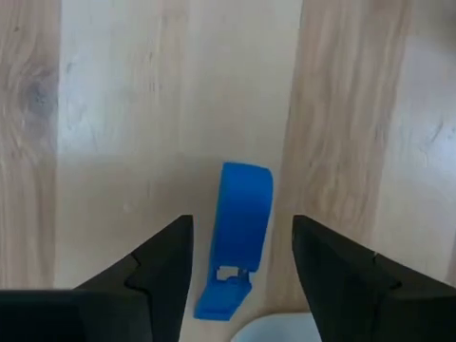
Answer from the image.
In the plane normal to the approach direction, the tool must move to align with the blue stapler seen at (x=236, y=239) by 0.3 centimetres to the left and 0.5 centimetres down.
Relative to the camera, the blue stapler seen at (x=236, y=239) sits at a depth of 11.1 centimetres.
